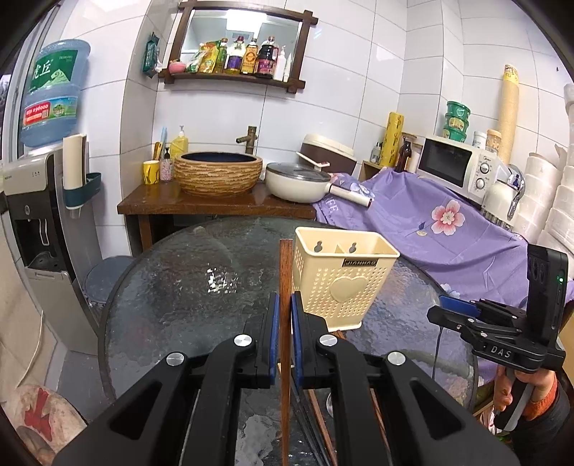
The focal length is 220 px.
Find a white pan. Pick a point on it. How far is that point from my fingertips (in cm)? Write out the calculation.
Where the fingertips would meet: pixel (286, 298), depth ≈ 13.1 cm
White pan: pixel (290, 181), depth ≈ 82.9 cm
Ahead = object depth - fingertip depth = 82.9 - 13.1 = 69.8 cm
Right of the fingertips ≈ 1.4 cm
Down from the fingertips ≈ -26.5 cm
Distance = √(ahead² + right² + down²) = √(69.8² + 1.4² + (-26.5)²) = 74.7 cm
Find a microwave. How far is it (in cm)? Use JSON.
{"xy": [465, 169], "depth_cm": 71.3}
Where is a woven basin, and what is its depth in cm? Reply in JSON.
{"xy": [204, 174], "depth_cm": 73.1}
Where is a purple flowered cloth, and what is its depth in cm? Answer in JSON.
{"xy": [475, 259], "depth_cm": 57.0}
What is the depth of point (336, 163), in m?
1.03
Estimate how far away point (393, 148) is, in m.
1.13
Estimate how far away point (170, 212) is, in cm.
72.6
